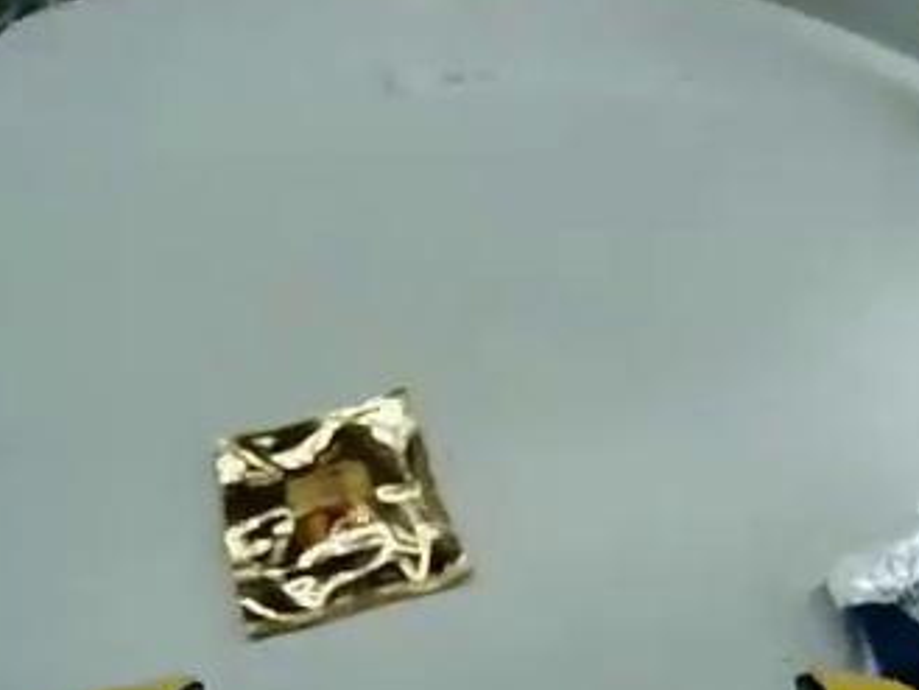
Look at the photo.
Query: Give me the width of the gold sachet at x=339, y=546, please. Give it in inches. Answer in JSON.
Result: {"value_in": 2.6}
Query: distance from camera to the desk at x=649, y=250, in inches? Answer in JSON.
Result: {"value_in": 10.0}
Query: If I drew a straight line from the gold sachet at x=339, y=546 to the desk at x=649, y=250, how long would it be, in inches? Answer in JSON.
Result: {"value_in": 7.4}
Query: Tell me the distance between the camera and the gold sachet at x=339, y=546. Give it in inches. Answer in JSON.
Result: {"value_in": 6.3}
